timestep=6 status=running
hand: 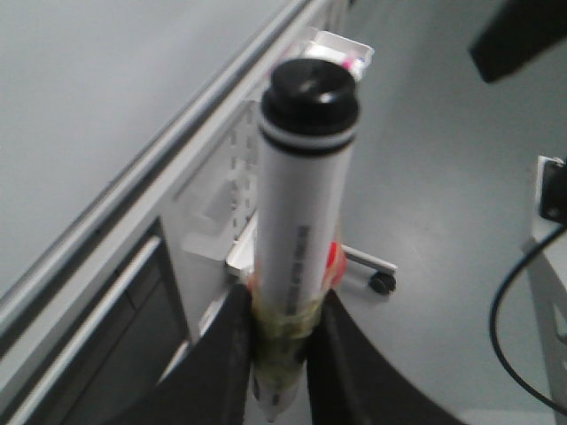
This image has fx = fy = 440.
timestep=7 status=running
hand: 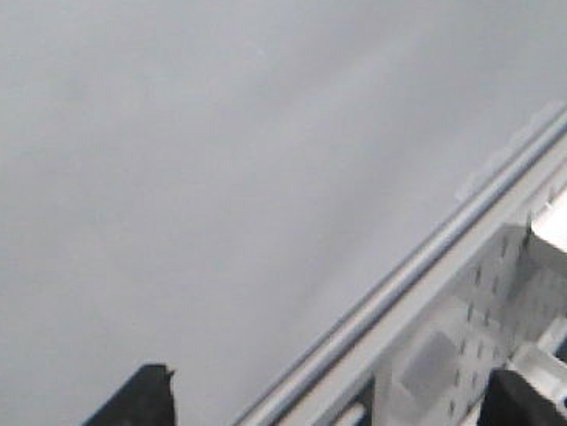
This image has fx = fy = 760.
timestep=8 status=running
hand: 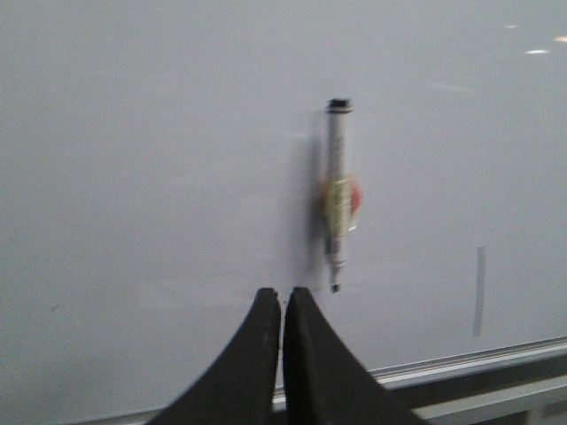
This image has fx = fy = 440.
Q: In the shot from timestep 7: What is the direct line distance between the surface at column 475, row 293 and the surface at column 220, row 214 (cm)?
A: 36.5
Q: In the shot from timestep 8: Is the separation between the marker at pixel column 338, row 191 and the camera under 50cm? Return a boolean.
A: True
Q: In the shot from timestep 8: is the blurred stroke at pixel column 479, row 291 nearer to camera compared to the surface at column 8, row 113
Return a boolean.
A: False
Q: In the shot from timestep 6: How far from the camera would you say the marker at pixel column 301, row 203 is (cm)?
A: 6.9
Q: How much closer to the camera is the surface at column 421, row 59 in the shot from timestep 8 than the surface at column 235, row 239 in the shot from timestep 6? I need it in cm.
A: 36.7
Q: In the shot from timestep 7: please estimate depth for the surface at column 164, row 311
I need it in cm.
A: 26.5
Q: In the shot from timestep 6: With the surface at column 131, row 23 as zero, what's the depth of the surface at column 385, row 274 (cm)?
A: 94.3
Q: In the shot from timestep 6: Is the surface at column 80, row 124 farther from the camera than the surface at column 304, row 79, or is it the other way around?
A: surface at column 80, row 124
